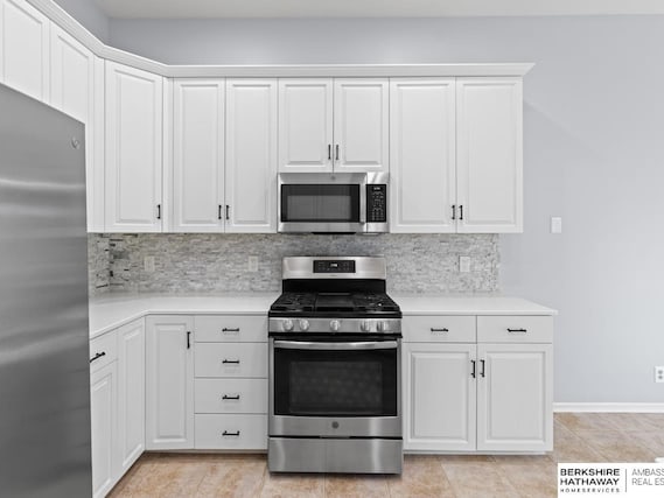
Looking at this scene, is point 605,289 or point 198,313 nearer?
point 198,313

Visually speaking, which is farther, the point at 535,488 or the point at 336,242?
the point at 336,242

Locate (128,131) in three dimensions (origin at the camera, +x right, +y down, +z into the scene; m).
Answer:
(-1.24, -0.72, 3.06)

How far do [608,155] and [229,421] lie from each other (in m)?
3.14

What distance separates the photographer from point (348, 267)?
339 centimetres

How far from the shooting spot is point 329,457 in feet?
9.04

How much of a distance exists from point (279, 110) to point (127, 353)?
1741mm

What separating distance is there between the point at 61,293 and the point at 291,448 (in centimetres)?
185

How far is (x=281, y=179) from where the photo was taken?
10.5 ft

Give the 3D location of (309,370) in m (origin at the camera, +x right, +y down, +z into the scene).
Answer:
(-0.12, 0.66, 2.77)

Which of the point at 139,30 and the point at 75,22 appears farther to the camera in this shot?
the point at 139,30

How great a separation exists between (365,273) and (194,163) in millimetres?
1338

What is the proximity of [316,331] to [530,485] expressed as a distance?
1.37 m

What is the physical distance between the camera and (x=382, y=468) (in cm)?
275

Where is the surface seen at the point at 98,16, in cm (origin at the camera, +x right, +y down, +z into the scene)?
(-160, -159, 342)

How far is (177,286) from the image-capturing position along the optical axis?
3606 millimetres

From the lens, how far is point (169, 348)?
2.92m

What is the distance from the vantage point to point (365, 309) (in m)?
2.80

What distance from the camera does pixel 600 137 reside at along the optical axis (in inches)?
143

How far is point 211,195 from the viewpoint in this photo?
10.7 ft

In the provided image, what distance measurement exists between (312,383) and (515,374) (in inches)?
46.0
